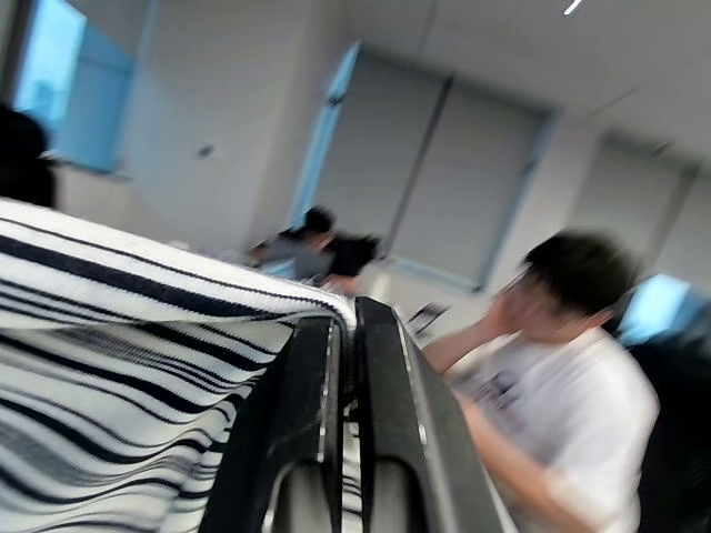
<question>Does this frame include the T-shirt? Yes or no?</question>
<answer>Yes.</answer>
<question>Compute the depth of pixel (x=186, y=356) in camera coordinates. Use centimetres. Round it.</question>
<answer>9 cm.</answer>
